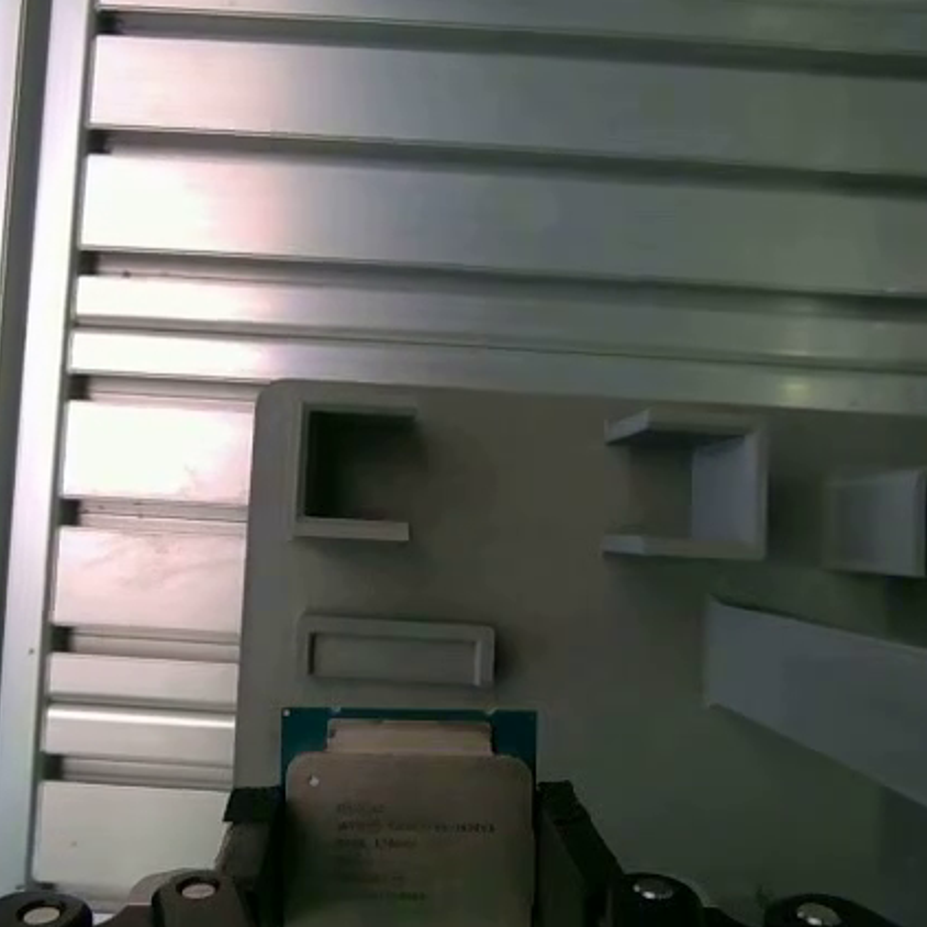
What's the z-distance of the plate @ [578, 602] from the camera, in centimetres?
26.5 cm
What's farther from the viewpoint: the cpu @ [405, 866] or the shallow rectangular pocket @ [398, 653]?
the shallow rectangular pocket
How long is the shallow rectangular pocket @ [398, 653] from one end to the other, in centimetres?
5.6 cm
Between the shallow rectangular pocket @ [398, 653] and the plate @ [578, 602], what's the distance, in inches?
2.3 in
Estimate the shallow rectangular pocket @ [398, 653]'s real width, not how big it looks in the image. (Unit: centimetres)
1.9 cm
